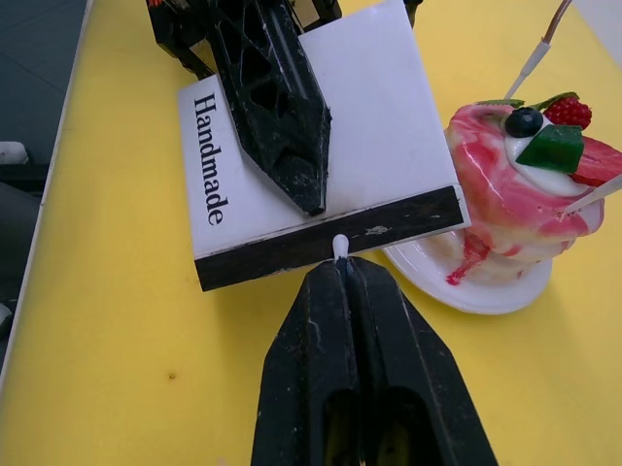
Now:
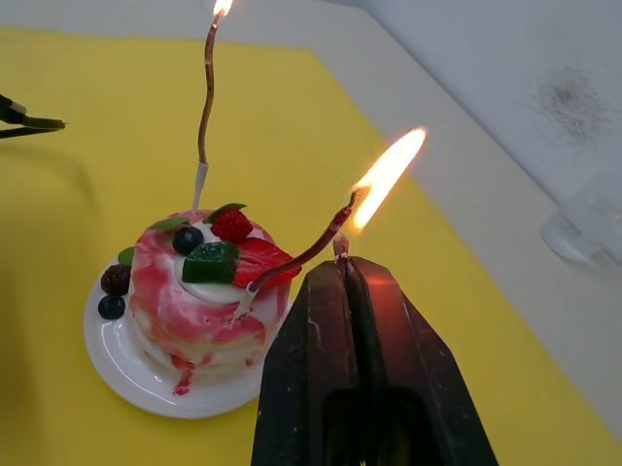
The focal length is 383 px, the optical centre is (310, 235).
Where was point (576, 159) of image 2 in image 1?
out of view
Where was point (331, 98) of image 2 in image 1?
[568, 25]
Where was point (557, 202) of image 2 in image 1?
out of view
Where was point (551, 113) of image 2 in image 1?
out of view
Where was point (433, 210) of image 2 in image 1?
out of view
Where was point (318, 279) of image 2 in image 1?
on the gripper
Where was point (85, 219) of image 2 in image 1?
hidden
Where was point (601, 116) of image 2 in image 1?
out of view
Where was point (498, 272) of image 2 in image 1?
out of view
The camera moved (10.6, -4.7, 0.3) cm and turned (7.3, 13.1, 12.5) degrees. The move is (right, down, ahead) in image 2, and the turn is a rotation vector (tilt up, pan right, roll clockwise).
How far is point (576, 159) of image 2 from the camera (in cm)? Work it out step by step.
In image 1: out of view, so can't triangulate
Estimated depth ≈ 57.4 cm
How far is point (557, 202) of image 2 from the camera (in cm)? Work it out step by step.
In image 1: out of view, so can't triangulate
Estimated depth ≈ 56.2 cm
